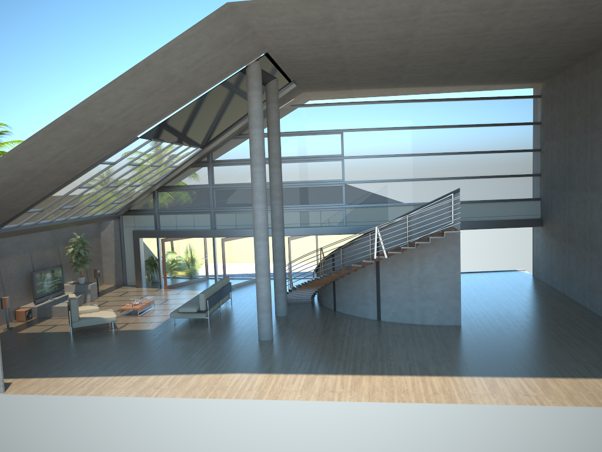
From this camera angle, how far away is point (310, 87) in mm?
17682

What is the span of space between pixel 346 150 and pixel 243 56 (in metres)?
7.58

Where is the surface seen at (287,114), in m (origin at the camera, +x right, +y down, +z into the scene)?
(-0.50, -4.05, 18.94)

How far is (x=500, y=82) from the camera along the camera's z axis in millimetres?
18198

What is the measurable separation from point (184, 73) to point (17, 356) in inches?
313

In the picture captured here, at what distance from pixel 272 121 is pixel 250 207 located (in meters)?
5.13

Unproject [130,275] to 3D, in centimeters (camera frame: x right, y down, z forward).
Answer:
(-694, 202, 2119)

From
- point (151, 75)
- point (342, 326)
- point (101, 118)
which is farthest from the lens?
point (342, 326)

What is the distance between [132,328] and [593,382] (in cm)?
1146

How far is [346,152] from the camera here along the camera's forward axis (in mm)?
18885

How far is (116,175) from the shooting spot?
15.3 meters

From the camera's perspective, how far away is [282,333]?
13.8 m

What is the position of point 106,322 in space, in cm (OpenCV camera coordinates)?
(-544, 271, 1460)

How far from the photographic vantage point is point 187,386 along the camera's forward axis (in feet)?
34.1

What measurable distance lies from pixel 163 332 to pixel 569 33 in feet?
41.2

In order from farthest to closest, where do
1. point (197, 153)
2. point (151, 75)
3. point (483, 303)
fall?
point (197, 153) → point (483, 303) → point (151, 75)

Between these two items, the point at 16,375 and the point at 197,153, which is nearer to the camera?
the point at 16,375

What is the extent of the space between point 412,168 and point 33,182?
12.4 m

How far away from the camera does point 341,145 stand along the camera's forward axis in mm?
18846

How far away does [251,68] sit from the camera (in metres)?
12.6

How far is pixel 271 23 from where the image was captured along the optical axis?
407 inches

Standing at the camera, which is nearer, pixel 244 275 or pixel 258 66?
pixel 258 66
